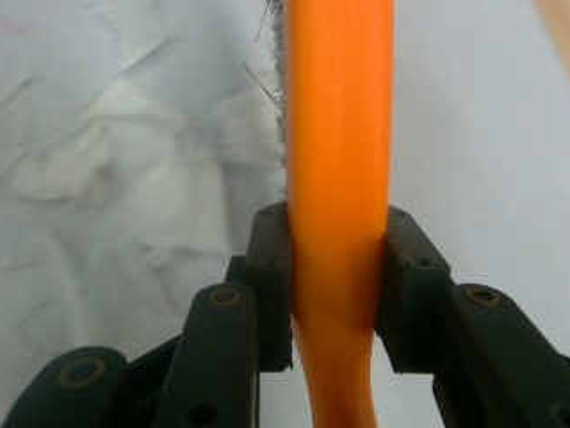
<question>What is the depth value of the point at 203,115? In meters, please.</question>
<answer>The camera is 0.185m from the point at 203,115.</answer>
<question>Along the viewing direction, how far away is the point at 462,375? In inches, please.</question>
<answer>The point at 462,375 sits about 2.6in away.</answer>
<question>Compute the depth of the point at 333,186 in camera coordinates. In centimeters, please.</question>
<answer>It's about 8.3cm away.</answer>
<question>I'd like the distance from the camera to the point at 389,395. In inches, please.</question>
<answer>Maybe 7.4in.</answer>
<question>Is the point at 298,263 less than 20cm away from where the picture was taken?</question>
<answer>yes</answer>
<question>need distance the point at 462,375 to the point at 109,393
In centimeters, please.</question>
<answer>Best guess: 5.7cm.</answer>
